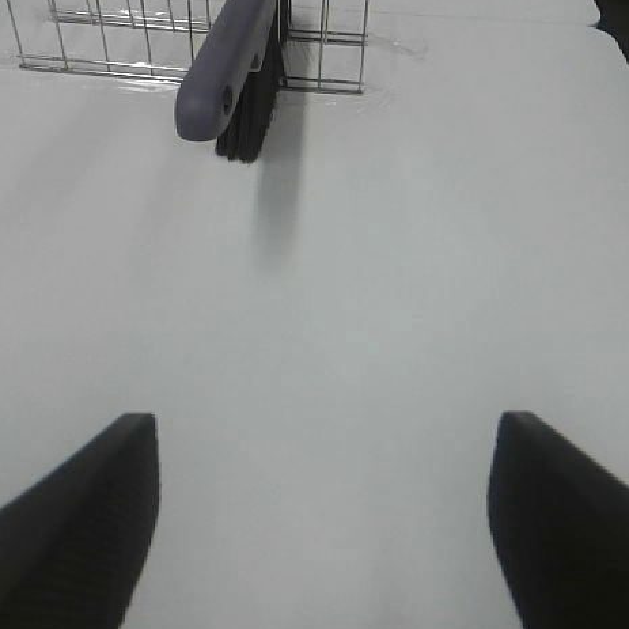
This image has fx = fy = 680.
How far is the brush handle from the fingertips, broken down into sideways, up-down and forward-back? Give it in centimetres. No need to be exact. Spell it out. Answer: Left five centimetres, up six centimetres, forward thirty-one centimetres
